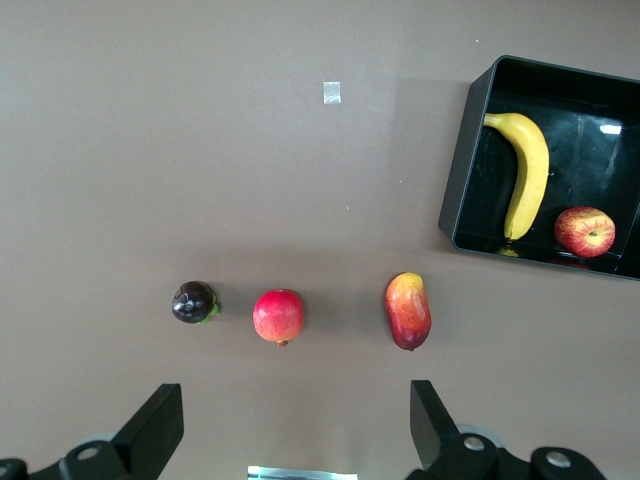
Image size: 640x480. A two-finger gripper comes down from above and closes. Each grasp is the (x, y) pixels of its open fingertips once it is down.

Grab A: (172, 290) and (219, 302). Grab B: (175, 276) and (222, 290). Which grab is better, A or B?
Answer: A

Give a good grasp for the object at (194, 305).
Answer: [[174, 283], [216, 317]]

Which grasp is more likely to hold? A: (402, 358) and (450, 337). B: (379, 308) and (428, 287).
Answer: B

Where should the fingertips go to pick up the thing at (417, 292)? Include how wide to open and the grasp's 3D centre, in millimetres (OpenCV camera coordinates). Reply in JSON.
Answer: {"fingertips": [[380, 315], [434, 304]], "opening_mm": 83, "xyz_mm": [130, 101, 598]}

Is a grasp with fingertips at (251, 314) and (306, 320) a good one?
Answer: Yes

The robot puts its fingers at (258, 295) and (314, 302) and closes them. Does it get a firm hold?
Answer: No

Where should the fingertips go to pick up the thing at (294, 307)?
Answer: [[249, 307], [307, 322]]

